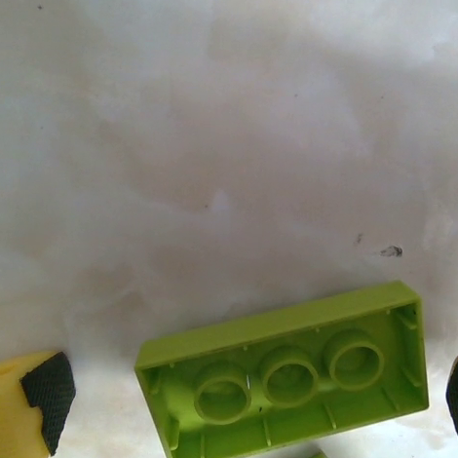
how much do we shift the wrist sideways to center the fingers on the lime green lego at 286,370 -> Right by 0.7 centimetres
